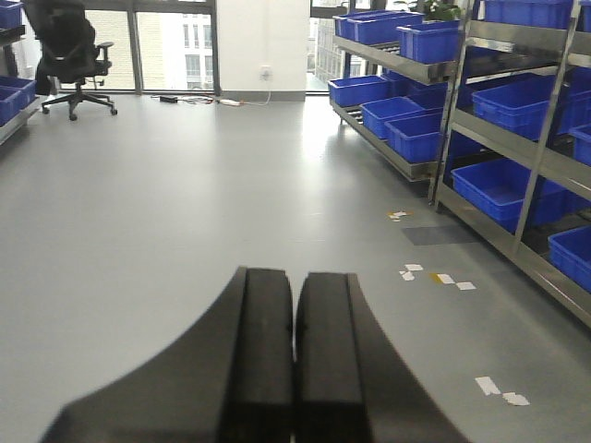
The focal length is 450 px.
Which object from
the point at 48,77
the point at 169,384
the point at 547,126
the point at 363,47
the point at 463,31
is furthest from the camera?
the point at 48,77

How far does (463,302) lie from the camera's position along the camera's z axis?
169.4 cm

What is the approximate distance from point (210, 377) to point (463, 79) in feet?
7.537

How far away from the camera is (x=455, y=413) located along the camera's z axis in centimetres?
124.9

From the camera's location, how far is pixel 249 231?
213.6cm

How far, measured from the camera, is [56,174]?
2701mm

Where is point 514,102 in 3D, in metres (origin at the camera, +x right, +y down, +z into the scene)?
(1.001, -0.434, 2.018)

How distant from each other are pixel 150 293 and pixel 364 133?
192.0 centimetres

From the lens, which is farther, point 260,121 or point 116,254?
point 260,121

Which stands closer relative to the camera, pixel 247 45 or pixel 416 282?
pixel 416 282

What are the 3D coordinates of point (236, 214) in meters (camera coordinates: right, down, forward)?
(-0.249, 0.065, 2.299)

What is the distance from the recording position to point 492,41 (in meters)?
1.804

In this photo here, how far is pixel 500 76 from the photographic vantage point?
7.356ft

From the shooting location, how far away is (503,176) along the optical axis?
2.254 m

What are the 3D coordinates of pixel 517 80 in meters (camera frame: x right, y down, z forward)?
(1.087, -0.570, 2.166)

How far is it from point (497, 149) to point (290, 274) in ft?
3.251

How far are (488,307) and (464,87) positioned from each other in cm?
104.2

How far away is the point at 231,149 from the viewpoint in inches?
127.70

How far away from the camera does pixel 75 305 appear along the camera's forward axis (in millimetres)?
1605

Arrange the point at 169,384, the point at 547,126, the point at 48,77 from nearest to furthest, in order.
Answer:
the point at 169,384 < the point at 547,126 < the point at 48,77

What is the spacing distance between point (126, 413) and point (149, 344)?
4.904 feet

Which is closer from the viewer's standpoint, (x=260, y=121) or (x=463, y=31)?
(x=463, y=31)

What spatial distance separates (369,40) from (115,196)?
1960 mm
